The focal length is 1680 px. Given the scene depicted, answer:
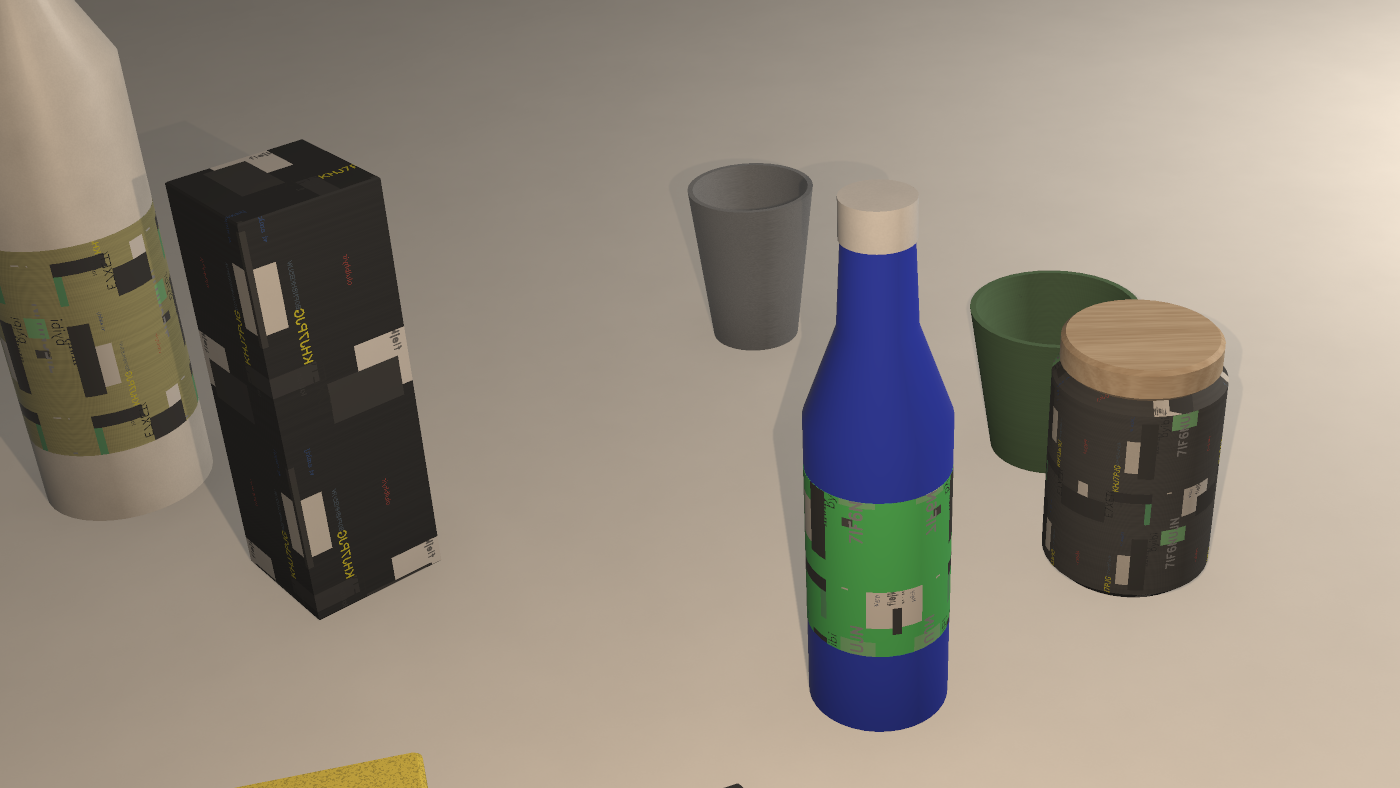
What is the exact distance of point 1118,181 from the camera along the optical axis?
1.190 metres

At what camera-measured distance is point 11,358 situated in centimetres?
84.4

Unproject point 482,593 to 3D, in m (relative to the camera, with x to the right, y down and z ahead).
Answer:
(-0.104, 0.096, 0.805)

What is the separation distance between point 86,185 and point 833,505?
39.7 cm

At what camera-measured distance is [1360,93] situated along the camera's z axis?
1313 mm

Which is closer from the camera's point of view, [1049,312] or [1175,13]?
[1049,312]

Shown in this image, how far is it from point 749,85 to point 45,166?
72.8cm

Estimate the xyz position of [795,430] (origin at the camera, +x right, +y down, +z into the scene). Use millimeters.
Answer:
(52, 20, 920)

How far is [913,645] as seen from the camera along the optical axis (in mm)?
685

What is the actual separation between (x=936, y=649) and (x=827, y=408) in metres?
0.124

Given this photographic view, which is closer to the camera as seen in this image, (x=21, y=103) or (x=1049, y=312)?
(x=21, y=103)

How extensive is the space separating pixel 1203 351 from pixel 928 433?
16.0 cm

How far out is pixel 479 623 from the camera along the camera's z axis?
0.785 m

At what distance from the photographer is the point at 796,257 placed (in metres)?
0.977

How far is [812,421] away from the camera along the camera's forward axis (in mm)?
651

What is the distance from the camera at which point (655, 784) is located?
685mm

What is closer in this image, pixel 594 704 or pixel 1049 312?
pixel 594 704
